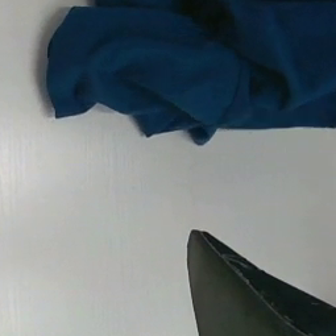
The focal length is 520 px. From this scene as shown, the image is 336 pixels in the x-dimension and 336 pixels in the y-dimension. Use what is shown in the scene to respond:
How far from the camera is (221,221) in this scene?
582 millimetres

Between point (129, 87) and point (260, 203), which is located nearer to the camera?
point (129, 87)

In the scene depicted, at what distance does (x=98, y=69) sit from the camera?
0.422 m

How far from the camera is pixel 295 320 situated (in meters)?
0.086

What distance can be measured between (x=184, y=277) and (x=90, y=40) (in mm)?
268

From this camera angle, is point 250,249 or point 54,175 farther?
point 250,249

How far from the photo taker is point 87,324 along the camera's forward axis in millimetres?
474

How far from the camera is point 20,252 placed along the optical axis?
1.396 ft

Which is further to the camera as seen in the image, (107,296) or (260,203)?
(260,203)

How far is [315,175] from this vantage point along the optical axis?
0.691 meters

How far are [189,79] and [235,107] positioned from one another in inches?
2.25

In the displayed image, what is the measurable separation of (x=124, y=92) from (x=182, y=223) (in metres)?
0.167

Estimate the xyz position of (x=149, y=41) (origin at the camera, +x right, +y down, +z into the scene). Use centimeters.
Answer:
(-1.8, -10.5, 44.1)

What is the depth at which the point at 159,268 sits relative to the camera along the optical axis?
528mm

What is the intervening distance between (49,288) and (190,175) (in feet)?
0.622

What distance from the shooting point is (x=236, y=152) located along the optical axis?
0.591 meters

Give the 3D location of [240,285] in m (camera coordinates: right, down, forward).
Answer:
(0.014, 0.023, 0.104)

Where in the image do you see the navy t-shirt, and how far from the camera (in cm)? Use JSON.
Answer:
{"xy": [285, 4], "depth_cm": 45.6}
